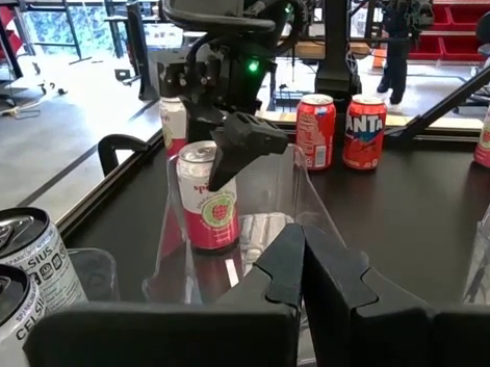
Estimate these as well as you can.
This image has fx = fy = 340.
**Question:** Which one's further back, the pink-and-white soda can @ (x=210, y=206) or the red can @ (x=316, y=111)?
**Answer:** I'd go with the red can.

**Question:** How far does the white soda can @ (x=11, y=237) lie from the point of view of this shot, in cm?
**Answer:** That's 20.4 centimetres.

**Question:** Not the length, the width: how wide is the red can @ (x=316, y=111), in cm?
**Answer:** Something like 6.1 centimetres.

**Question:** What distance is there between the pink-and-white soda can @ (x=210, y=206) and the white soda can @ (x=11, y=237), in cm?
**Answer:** My estimate is 20.0 centimetres.

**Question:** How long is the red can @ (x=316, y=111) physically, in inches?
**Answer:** It's 5.1 inches long.

